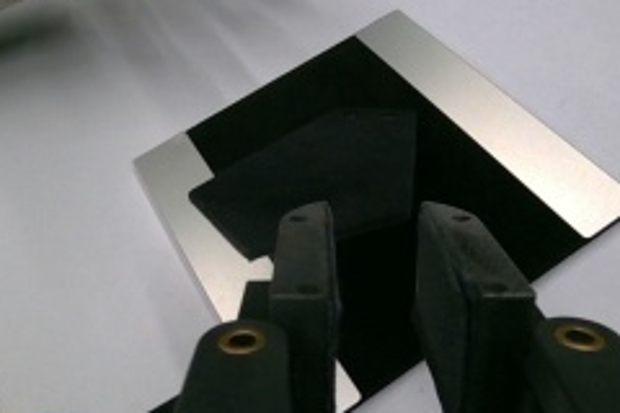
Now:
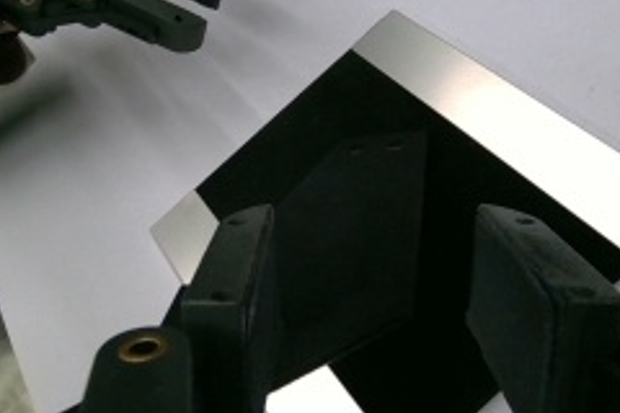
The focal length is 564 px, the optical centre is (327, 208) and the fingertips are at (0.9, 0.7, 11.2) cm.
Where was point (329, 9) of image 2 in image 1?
out of view
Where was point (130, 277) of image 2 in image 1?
[104, 203]
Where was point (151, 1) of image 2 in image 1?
out of view
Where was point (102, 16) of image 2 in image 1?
out of view
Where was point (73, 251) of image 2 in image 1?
[46, 173]
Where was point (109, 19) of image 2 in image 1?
out of view
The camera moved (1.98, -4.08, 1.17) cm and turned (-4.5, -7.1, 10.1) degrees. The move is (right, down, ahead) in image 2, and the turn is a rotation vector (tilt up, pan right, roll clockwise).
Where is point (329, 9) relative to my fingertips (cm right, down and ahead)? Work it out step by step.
Same point in image 1: out of view, so can't triangulate
Estimated depth ≈ 29.1 cm
Right of the camera = (x − centre x) × depth / focal length = (329 − 327) × 29.1 / 564 = 0.1 cm
Down from the camera = (y − centre y) × depth / focal length = (9 − 208) × 29.1 / 564 = -10.3 cm
Offset = (right, down, depth) − fingertips = (0.1, -10.3, 29.1) − (0.9, 0.7, 11.2) = (-0.8, -11.0, 17.9) cm
Is that point where the fingertips would close? no
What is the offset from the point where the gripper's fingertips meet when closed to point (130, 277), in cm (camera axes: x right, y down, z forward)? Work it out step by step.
Same point in image 1: (104, 203)
Lens distortion: small
Without the rotation = (104, 203) rotated by (4.5, 7.1, -10.1) degrees = (180, 192)
Shift in y = 192 − 277 = -85 px
Pixels from centre = 192 − 208 = -16 px
Depth = (focal length × move down − pixels from centre × move ahead) / shift = (564 × (-4.08) − (-16) × 1.17) / (-85) = (-2301.12 − (-18.72)) / (-85) = -2282.4 / (-85) = 26.9 cm
Right of the camera = (x − centre x) × depth / focal length = (130 − 327) × 26.9 / 564 = -9.4 cm
Down from the camera = (y − centre y) × depth / focal length = (277 − 208) × 26.9 / 564 = 3.3 cm
Offset = (right, down, depth) − fingertips = (-9.4, 3.3, 26.9) − (0.9, 0.7, 11.2) = (-10.3, 2.6, 15.7) cm
Is that point where the fingertips would close? no
